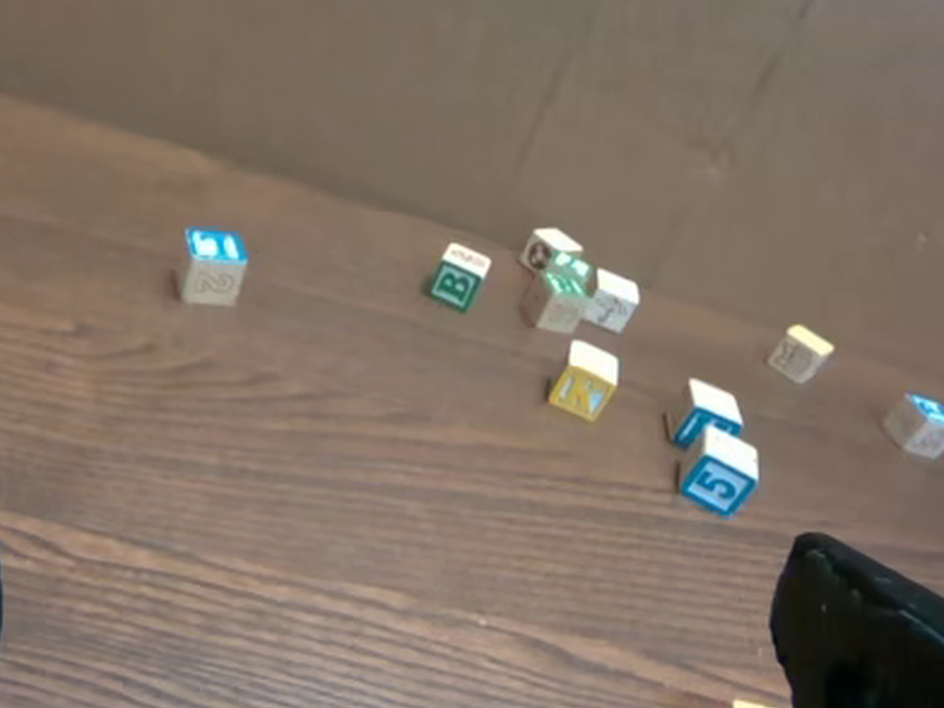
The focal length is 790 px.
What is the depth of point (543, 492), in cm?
38.7
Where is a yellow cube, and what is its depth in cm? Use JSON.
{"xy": [586, 381], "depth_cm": 44.6}
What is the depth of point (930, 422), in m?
0.542
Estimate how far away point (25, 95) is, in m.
0.607
